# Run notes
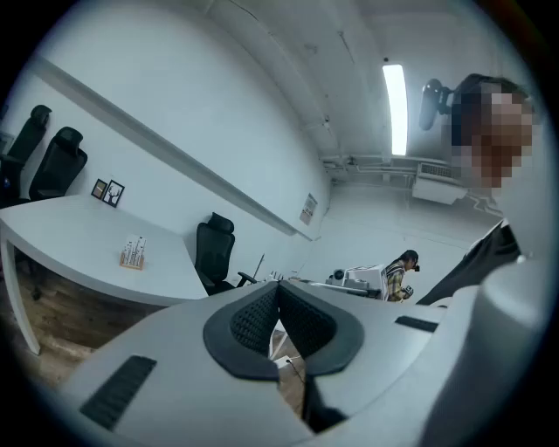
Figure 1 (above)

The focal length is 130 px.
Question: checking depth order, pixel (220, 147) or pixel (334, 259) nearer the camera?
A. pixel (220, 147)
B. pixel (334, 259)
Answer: A.

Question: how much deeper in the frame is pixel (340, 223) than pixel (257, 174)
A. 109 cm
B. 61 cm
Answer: A.

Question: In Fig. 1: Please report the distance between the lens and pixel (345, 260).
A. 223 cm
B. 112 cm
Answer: A.

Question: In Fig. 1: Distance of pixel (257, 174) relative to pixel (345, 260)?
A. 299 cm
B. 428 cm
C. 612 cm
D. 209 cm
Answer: D.

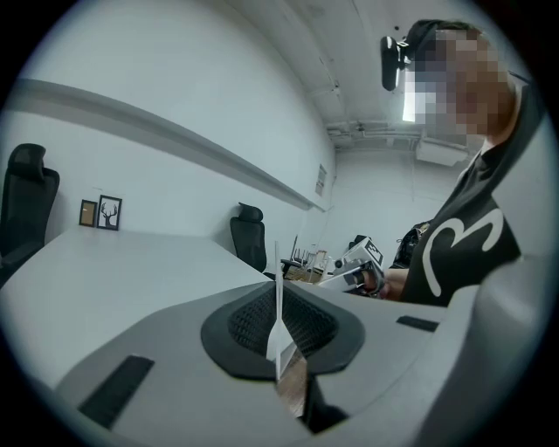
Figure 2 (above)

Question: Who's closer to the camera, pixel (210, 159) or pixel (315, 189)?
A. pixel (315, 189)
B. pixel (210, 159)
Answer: B.

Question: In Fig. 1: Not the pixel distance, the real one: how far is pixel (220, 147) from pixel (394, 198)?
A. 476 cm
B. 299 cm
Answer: B.

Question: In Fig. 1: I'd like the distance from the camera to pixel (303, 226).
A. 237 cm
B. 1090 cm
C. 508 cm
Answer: A.

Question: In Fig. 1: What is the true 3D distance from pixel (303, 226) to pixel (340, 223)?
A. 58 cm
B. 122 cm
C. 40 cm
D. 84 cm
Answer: D.

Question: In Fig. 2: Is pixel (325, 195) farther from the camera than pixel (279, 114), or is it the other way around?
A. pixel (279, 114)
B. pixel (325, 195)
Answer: B.

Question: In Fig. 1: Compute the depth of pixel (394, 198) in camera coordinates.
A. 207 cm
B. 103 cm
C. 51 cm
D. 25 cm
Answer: A.

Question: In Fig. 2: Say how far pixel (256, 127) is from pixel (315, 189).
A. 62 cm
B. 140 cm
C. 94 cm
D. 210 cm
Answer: B.

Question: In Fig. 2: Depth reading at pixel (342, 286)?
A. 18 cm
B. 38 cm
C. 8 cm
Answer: A.

